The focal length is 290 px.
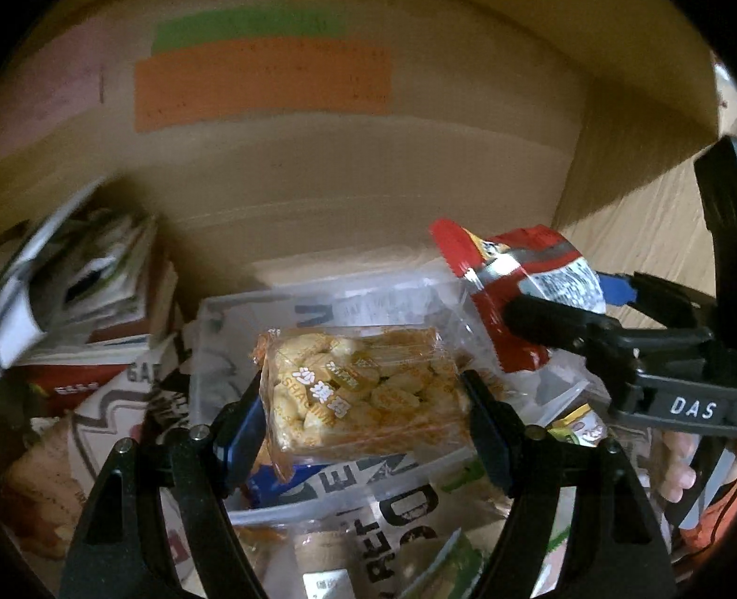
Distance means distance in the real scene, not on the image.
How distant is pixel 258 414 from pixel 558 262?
6.11 inches

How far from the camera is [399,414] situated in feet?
0.292

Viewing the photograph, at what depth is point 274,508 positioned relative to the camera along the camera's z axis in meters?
0.097

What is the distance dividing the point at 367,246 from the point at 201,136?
0.192 m

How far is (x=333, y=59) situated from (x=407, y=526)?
1.117 feet

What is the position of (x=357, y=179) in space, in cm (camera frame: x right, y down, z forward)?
(-1.0, -10.7, 24.2)

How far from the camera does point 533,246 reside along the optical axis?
0.138 metres

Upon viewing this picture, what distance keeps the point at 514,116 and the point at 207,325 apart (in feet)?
1.194

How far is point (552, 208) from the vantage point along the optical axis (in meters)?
0.367

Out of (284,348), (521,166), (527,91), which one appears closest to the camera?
(284,348)

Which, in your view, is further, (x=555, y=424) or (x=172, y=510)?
(x=555, y=424)

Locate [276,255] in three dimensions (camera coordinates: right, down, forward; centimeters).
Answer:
(-8.6, -4.1, 26.0)

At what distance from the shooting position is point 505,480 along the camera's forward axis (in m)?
0.062

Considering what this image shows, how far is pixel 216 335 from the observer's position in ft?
0.682

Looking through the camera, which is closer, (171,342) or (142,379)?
(142,379)

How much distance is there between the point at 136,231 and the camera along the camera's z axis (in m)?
0.151

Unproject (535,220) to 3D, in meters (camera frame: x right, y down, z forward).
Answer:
(0.252, -0.118, 0.371)

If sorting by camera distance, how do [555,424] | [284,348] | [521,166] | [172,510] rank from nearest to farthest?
[284,348] < [172,510] < [555,424] < [521,166]

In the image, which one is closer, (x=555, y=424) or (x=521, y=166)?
(x=555, y=424)

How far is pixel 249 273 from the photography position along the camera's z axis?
260mm

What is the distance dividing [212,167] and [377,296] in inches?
8.60

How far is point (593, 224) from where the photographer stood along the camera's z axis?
315 millimetres

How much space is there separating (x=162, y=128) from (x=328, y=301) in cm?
23.3
